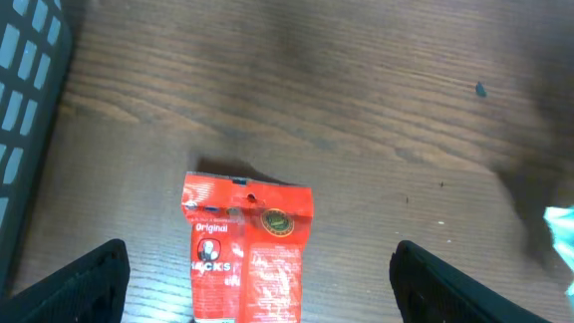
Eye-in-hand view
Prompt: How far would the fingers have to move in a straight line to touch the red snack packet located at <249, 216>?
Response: 16.3 cm.

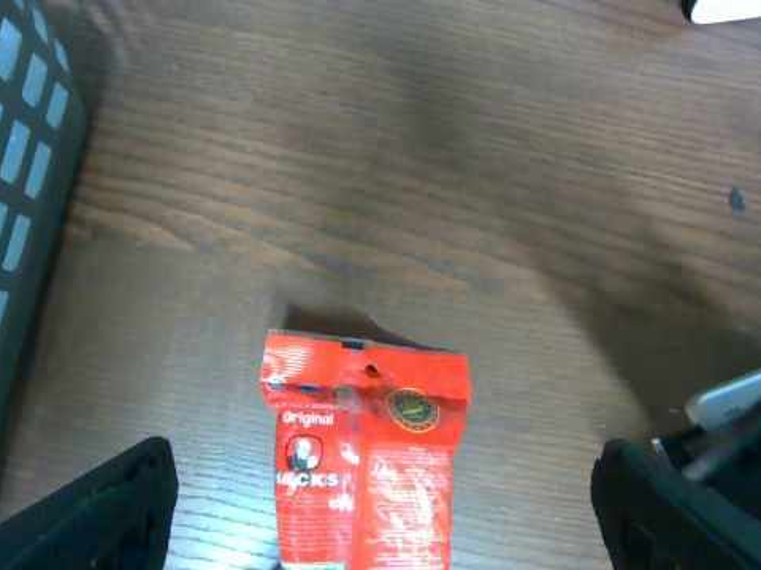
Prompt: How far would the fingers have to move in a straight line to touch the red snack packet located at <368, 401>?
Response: 16.2 cm.

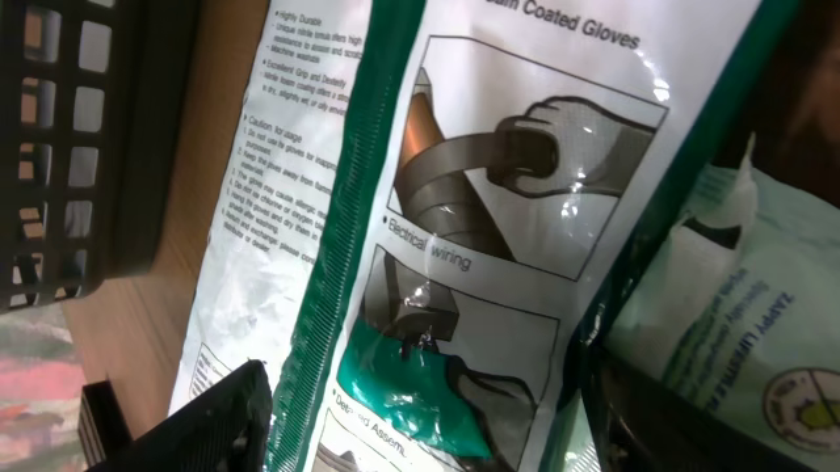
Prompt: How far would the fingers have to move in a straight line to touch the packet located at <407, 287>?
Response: 2.3 cm.

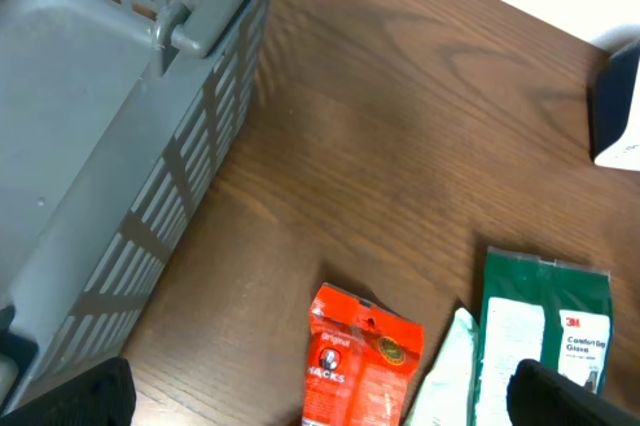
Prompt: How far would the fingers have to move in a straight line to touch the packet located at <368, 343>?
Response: 26.9 cm.

